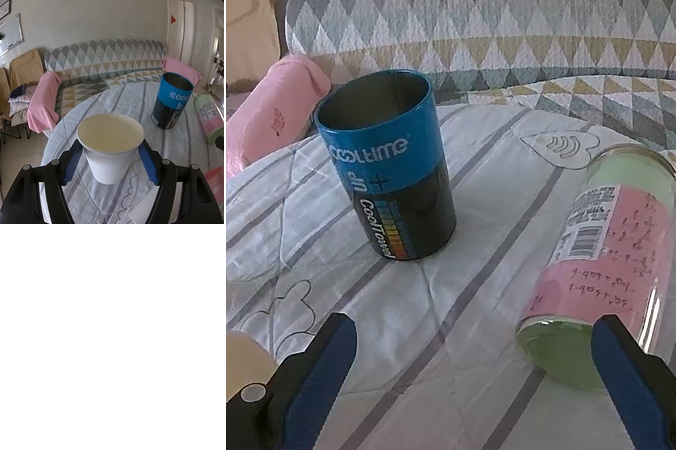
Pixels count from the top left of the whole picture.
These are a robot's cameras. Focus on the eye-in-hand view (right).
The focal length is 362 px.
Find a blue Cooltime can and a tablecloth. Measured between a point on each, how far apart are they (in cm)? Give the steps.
Blue Cooltime can: pixel (388, 170), depth ≈ 17.9 cm
Tablecloth: pixel (479, 293), depth ≈ 21.5 cm
Offset in the image plane ≈ 8.3 cm
Depth offset = 21.5 - 17.9 = 3.6 cm
Distance = sqrt(offset in the image plane^2 + depth offset^2) = sqrt(8.3^2 + 3.6^2) = 9.0 cm
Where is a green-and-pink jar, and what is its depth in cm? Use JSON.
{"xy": [608, 264], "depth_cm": 14.7}
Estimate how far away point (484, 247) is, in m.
0.239
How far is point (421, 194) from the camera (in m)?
0.199
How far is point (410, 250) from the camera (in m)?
0.227
